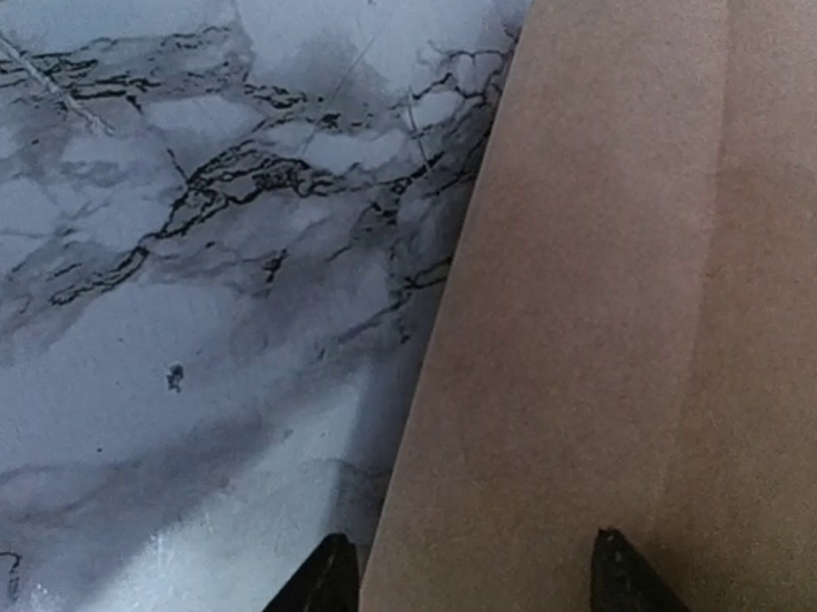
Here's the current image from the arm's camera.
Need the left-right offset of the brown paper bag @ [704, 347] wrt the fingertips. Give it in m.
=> 0.041 metres right
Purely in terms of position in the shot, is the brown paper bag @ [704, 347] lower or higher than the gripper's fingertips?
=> higher
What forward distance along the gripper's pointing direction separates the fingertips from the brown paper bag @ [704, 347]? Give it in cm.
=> 1.4 centimetres
